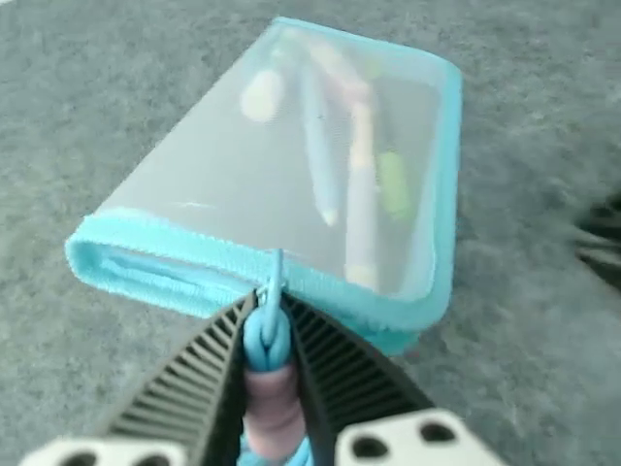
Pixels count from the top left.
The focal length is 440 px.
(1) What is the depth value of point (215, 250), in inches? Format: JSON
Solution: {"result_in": 5.5}
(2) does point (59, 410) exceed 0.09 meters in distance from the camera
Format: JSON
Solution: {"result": true}
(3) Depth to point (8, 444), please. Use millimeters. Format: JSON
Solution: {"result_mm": 215}
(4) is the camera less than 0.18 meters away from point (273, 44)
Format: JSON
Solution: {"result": false}
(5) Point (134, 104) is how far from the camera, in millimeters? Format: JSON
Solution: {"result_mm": 284}
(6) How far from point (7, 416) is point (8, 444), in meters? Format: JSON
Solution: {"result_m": 0.013}
